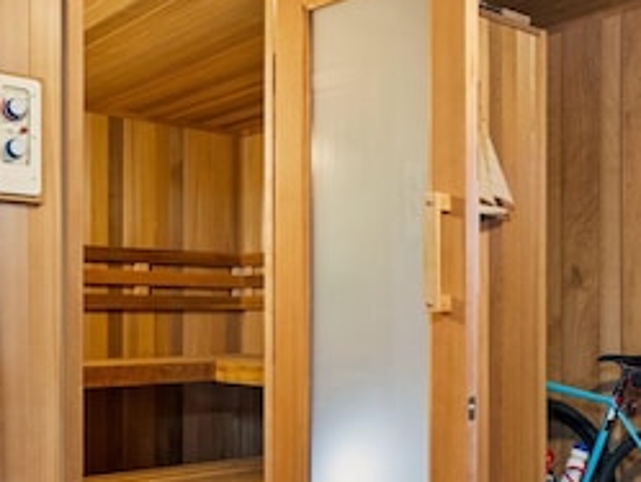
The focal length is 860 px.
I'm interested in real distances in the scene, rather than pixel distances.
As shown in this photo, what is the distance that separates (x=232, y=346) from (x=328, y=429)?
2.41 meters

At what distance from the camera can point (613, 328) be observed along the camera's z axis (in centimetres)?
385

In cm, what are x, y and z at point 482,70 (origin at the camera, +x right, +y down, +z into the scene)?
(55, -58, 304)

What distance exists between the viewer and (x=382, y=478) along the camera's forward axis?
7.37 ft

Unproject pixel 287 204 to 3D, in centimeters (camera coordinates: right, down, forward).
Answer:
(-10, -10, 253)

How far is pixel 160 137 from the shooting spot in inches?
181

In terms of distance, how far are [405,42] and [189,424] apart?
8.91 ft

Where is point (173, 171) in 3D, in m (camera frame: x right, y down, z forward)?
(-0.79, -0.36, 4.63)

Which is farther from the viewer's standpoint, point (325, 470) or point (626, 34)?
point (626, 34)

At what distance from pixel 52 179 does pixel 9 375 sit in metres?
0.47

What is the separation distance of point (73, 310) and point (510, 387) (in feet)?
5.52

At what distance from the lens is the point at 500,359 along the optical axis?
3.04 m

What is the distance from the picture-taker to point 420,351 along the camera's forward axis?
2.20 meters

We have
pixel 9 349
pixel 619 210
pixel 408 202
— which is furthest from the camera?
pixel 619 210

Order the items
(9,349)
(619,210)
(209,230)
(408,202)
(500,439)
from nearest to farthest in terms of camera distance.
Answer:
1. (9,349)
2. (408,202)
3. (500,439)
4. (619,210)
5. (209,230)

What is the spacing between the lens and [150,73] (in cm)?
382

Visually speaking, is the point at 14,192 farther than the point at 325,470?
No

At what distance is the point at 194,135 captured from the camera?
4717mm

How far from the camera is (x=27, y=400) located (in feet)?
6.35

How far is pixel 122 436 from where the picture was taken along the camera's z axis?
413 centimetres

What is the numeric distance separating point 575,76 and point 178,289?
2.21 m

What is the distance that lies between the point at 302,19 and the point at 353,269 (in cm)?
73
